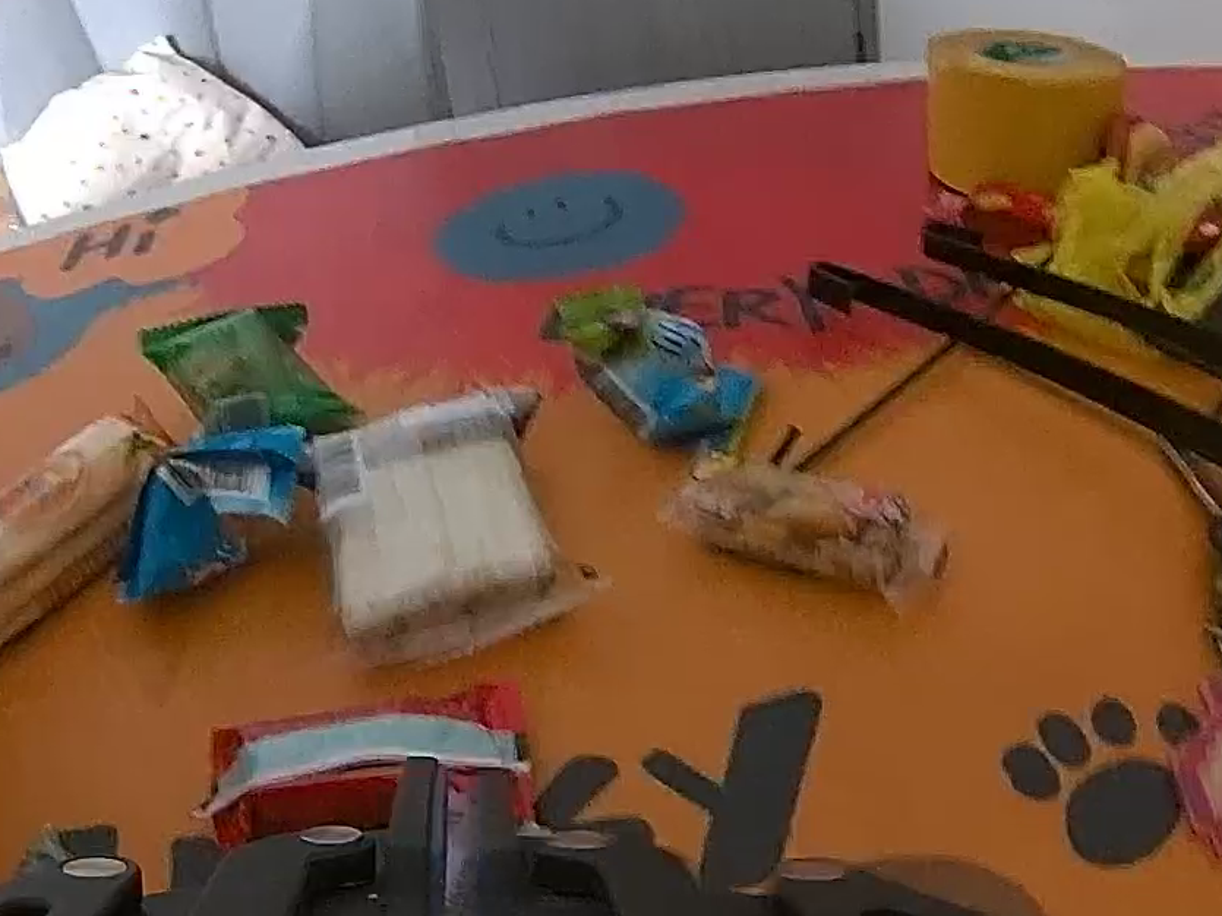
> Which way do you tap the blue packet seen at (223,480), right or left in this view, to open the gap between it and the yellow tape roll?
left
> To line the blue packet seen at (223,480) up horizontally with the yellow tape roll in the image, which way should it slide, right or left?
right
